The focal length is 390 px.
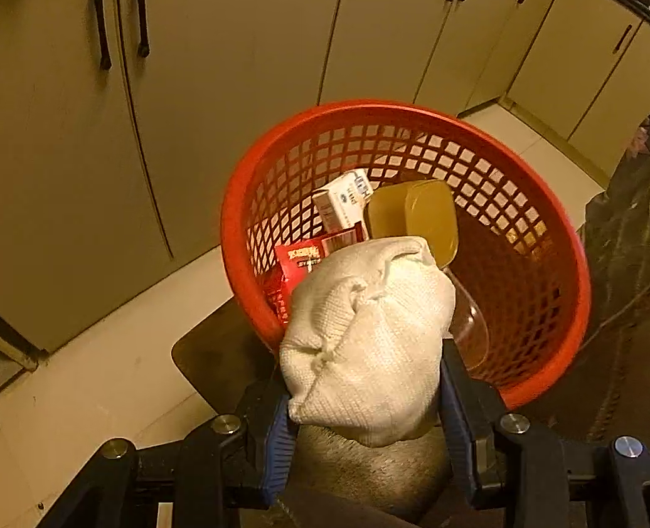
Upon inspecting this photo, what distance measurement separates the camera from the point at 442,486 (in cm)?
28.0

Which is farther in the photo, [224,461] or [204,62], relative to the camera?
[204,62]

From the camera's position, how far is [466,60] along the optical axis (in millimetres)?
1047

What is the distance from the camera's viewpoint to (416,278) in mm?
105

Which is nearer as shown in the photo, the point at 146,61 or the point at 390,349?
the point at 390,349

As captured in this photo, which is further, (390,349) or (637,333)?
(637,333)

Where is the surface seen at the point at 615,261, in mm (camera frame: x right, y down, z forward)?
(246, 0, 262)

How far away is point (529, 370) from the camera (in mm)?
165

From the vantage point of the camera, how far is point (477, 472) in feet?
0.21

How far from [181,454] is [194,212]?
2.483 feet

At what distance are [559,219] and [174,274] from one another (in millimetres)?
845

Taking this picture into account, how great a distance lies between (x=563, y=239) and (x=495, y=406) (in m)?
0.17

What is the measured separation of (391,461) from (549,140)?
1.66 metres

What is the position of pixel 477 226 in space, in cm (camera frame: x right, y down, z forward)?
(11.5, -2.8, 27.5)

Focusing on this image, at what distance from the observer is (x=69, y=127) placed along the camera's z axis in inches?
16.99

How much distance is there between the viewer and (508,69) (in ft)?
4.31

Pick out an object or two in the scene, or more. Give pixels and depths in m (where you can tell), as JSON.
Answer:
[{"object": "white carton", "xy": [344, 204], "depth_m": 0.249}, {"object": "red mesh basket", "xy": [537, 273]}, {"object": "tan lid", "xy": [415, 219], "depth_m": 0.244}, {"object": "red packet", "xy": [300, 265]}, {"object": "crumpled white cloth wad", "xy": [368, 333], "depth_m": 0.092}]

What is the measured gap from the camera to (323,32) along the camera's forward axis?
0.62 meters
